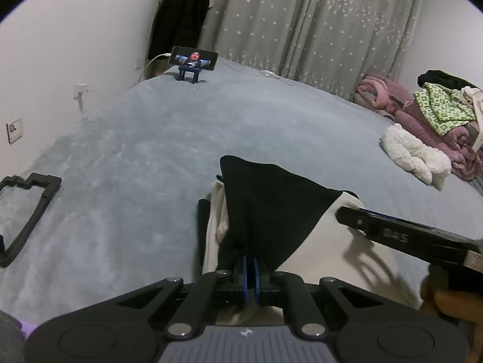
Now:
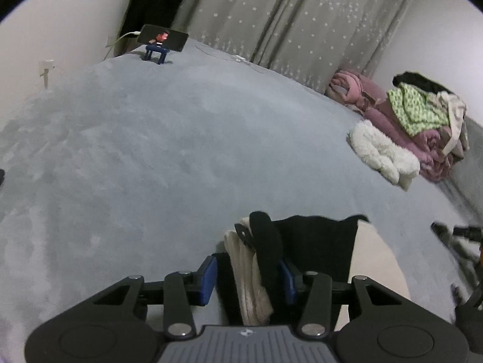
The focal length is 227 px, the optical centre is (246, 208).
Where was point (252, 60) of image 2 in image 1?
[279, 74]
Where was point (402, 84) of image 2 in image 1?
[426, 84]
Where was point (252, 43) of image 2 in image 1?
[278, 57]
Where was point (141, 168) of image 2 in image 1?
[196, 177]
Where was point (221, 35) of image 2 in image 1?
[247, 52]
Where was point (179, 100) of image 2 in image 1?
[220, 116]
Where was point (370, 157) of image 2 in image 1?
[403, 160]
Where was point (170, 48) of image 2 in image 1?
[202, 67]
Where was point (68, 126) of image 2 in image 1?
[120, 141]
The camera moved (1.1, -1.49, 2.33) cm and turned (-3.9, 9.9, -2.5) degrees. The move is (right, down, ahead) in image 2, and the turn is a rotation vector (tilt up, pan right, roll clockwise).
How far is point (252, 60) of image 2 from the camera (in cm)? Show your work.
Same point in image 1: (279, 74)
Lens distortion: too large to triangulate
Depth ≈ 194.9 cm
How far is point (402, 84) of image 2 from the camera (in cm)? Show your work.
Same point in image 1: (426, 84)
Lens distortion: too large to triangulate
Depth ≈ 113.8 cm
